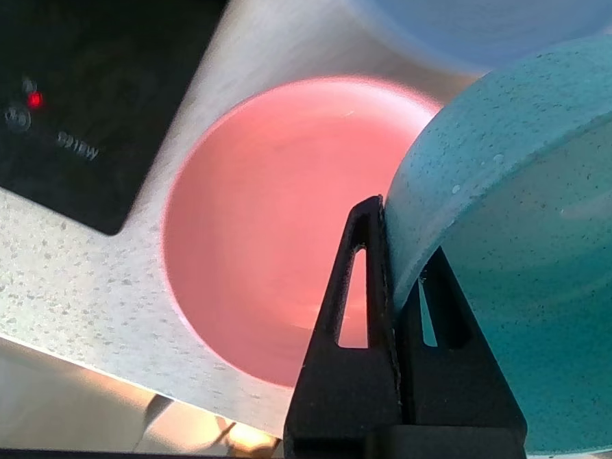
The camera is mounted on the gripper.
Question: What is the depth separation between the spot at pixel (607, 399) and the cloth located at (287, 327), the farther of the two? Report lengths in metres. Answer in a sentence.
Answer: No cloth in view, so I can't say.

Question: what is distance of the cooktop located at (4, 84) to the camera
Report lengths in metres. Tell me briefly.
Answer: Roughly 0.257 m from the viewpoint.

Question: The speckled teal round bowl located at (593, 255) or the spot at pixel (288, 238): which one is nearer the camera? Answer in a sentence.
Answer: The nearer one is the speckled teal round bowl located at (593, 255).

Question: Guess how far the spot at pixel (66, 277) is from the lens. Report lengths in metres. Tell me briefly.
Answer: Close to 0.297 m.

